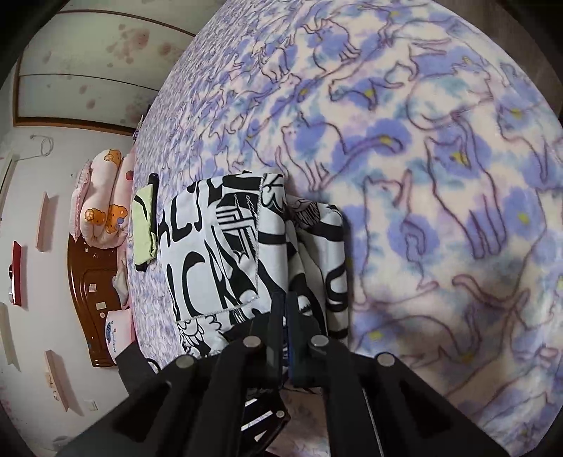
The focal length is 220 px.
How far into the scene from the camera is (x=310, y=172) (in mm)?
225

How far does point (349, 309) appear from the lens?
203mm

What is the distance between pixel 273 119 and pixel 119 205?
1.409m

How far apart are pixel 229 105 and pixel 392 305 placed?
41.0 cm

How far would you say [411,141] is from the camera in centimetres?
15.3

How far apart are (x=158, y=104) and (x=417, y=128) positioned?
142.0 cm

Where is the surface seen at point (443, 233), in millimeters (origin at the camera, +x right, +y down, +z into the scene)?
(133, -8, 143)

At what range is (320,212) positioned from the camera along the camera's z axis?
0.211 meters

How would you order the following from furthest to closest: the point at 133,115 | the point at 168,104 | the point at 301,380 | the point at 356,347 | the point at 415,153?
the point at 133,115
the point at 168,104
the point at 356,347
the point at 415,153
the point at 301,380

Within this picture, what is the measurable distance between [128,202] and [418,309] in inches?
63.08

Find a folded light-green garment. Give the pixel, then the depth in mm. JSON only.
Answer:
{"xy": [144, 225], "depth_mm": 659}

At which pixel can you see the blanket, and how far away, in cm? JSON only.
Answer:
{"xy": [440, 176], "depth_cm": 14.0}

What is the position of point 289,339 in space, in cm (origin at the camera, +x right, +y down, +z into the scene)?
(0.3, 4.2, 8.8)

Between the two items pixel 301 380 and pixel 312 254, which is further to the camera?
pixel 312 254

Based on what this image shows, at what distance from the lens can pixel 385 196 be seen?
17.7cm

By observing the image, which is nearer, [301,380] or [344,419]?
[344,419]

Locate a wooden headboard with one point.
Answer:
(88, 299)

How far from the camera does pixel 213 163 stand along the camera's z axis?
14.54 inches

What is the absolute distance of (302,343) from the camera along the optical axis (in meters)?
0.083

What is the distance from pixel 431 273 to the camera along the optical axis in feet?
0.495
